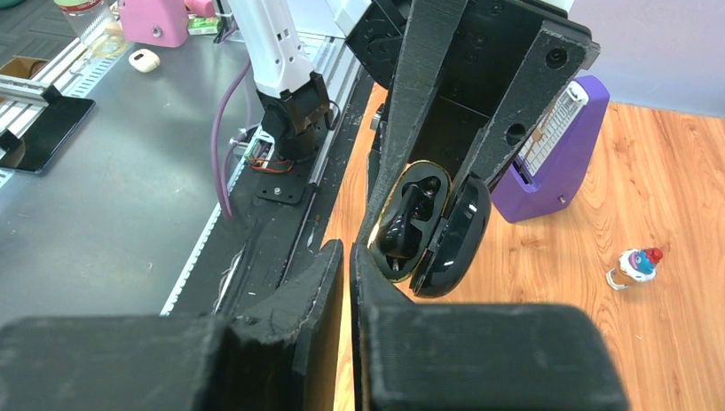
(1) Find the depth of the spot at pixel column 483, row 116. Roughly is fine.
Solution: 7 in
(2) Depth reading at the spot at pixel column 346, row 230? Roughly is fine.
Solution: 21 in
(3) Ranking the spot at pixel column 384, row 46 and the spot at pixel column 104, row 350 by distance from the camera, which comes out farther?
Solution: The spot at pixel column 384, row 46
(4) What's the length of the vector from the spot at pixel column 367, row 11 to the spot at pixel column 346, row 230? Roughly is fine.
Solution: 13 in
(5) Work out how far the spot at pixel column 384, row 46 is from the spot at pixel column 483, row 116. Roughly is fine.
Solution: 5 in
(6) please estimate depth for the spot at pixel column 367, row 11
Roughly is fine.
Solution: 11 in
